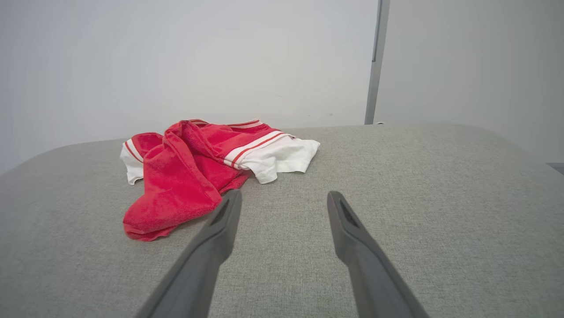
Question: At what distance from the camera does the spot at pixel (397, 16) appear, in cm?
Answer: 53.6cm, roughly.

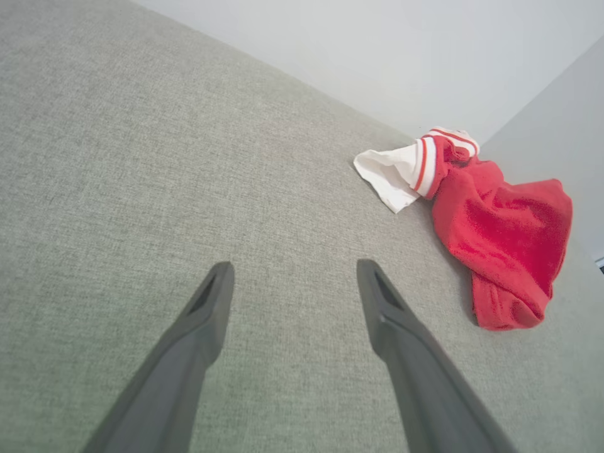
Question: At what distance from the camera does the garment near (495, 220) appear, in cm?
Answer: 25.9cm, roughly.

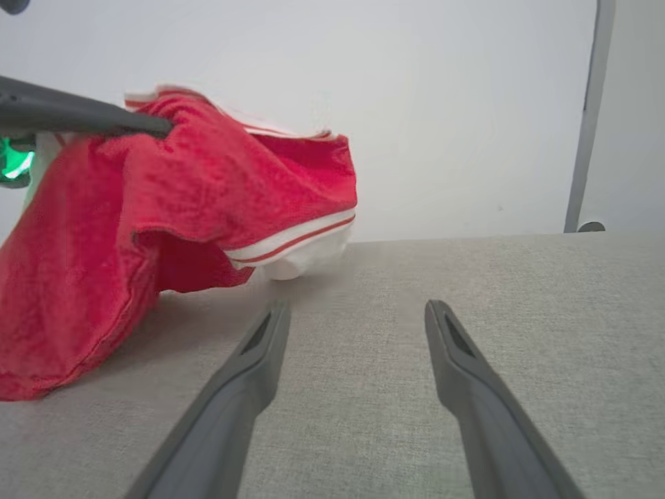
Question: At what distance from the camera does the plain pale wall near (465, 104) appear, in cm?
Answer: 50.4cm, roughly.

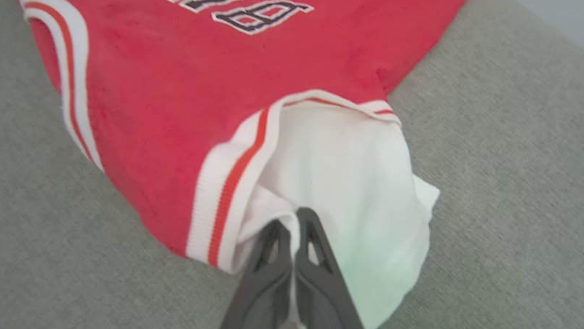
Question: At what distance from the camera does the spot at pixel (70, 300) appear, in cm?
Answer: 18.7cm, roughly.

